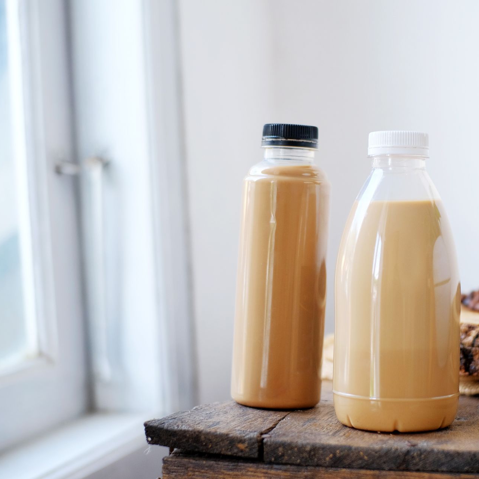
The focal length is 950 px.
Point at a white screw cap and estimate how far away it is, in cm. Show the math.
Location: (398, 142)
Edges: (368, 142), (427, 143)
Size in the image = sqrt((427 - 368)^2 + (143 - 142)^2) = 59 px
Actual size ≈ 3.7 cm
Depth = focal length * actual size / size in the image = 950 * 3.7 / 59 = 59.6 cm
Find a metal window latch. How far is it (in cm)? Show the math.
Location: (95, 262)
Edges: (86, 158), (106, 382)
Size in the image = sqrt((106 - 86)^2 + (382 - 158)^2) = 225 px
Actual size ≈ 22.3 cm
Depth = focal length * actual size / size in the image = 950 * 22.3 / 225 = 94.2 cm
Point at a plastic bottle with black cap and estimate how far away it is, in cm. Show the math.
Location: (281, 274)
Edges: (274, 407), (289, 123)
Size in the image = sqrt((289 - 274)^2 + (407 - 123)^2) = 284 px
Actual size ≈ 19.3 cm
Depth = focal length * actual size / size in the image = 950 * 19.3 / 284 = 64.6 cm
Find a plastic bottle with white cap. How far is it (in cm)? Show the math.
Location: (396, 297)
Edges: (396, 430), (398, 131)
Size in the image = sqrt((398 - 396)^2 + (430 - 131)^2) = 299 px
Actual size ≈ 18.7 cm
Depth = focal length * actual size / size in the image = 950 * 18.7 / 299 = 59.4 cm
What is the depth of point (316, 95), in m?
1.18
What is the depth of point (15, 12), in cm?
86.3
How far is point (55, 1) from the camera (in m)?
0.92
